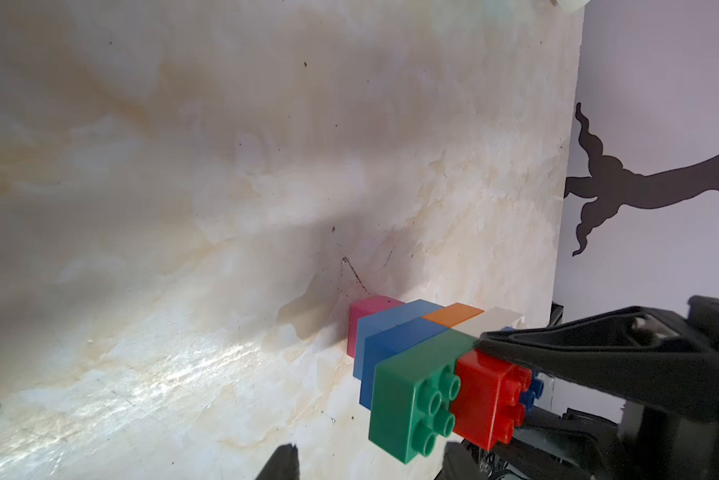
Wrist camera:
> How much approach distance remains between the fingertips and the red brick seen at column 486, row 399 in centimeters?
roughly 4.3 centimeters
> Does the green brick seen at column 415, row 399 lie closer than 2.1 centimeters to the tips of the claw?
no
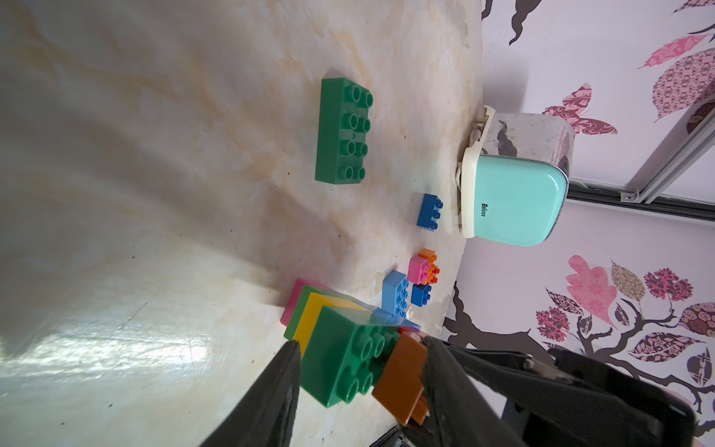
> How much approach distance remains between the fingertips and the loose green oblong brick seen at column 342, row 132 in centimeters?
roughly 10.5 centimeters
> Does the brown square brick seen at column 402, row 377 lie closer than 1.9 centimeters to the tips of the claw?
no
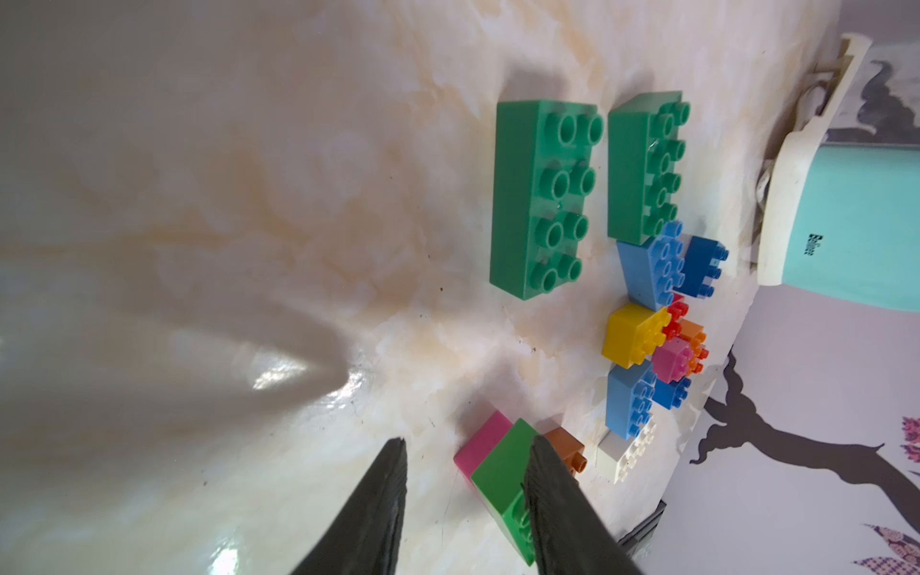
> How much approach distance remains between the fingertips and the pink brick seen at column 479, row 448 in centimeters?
roughly 3.9 centimeters
